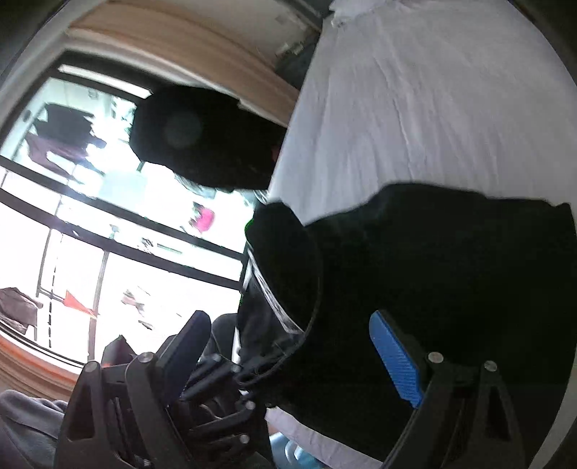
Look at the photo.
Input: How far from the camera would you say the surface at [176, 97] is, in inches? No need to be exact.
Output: about 35 inches
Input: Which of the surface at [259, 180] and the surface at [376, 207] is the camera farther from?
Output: the surface at [259, 180]
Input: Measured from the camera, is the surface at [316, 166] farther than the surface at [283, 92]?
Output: no
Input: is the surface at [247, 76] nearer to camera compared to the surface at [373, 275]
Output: no
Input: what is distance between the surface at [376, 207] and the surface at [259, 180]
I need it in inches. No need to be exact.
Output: about 39 inches
